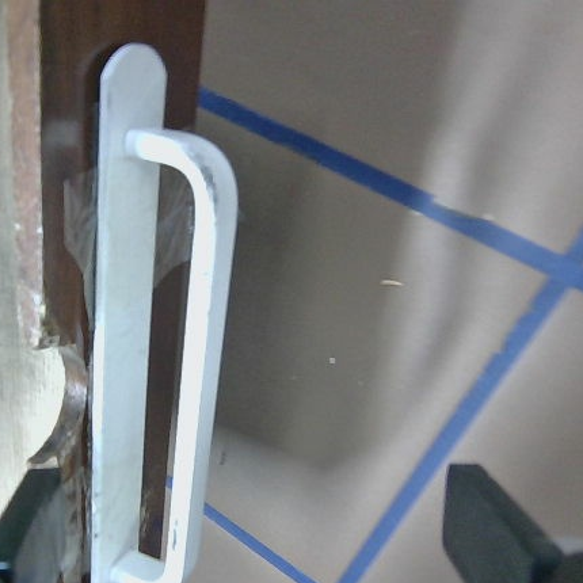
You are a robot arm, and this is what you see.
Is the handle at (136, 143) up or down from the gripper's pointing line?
Up.

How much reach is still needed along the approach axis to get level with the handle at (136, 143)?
26 mm.

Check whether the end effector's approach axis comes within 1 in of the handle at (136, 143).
No.

